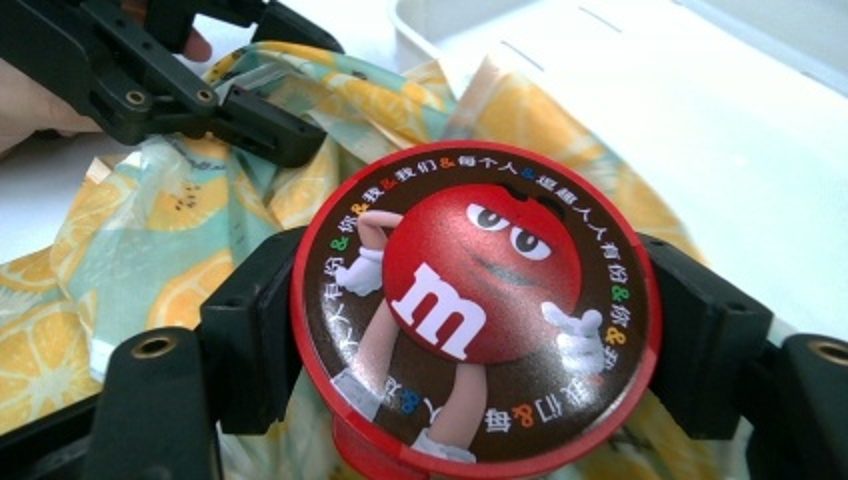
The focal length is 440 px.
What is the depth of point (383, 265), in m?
0.078
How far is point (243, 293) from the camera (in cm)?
7.2
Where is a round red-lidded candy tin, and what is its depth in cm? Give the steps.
Pixel: (475, 301)
Edges: (293, 309), (659, 309)
Size in the image = 659 - 293 = 366 px
Actual size ≈ 6.3 cm
Distance = focal length * actual size / size in the image = 440 * 6.3 / 366 = 7.6 cm
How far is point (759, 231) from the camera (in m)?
0.180
